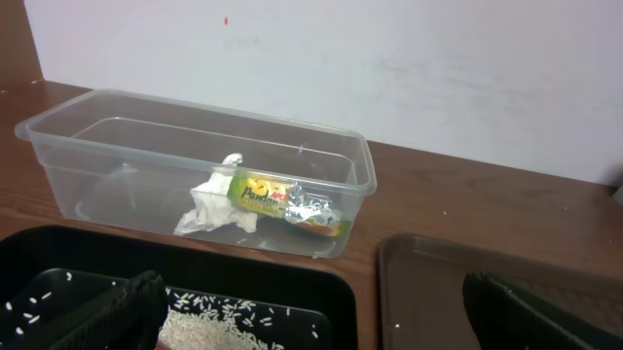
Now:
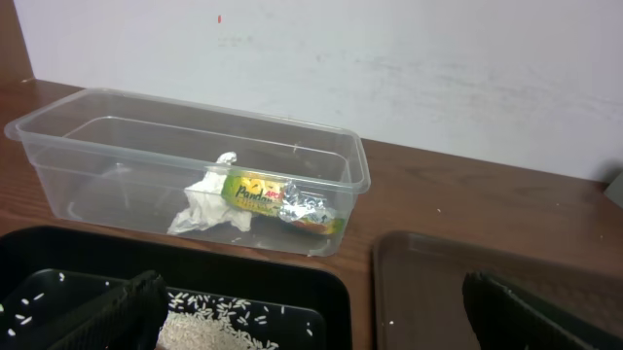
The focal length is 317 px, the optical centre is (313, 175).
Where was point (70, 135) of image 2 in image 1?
[78, 136]
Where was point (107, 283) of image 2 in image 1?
[114, 283]
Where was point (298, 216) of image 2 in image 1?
[303, 217]
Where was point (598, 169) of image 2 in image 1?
[606, 173]
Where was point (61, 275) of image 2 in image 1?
[69, 274]
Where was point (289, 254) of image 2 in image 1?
[294, 255]
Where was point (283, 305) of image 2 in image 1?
[288, 307]
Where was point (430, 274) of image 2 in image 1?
[436, 277]
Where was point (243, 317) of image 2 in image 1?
[249, 318]
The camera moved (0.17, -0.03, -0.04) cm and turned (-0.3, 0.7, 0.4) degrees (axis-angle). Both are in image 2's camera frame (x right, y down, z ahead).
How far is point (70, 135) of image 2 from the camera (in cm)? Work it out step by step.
Same point in image 1: (78, 136)
Lens distortion: small
With the camera's turn undone = (78, 136) rotated by (0.3, -0.7, -0.4) degrees = (72, 136)
Parallax in x = 72 − 70 = 2 px, too small to triangulate
Depth by eye ≈ 32.9 cm
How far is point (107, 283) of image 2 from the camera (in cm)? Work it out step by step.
Same point in image 1: (114, 283)
Lens distortion: small
With the camera's turn undone = (114, 283) rotated by (0.3, -0.7, -0.4) degrees = (110, 283)
Parallax in x = 110 − 107 = 3 px, too small to triangulate
Depth by eye ≈ 26.3 cm
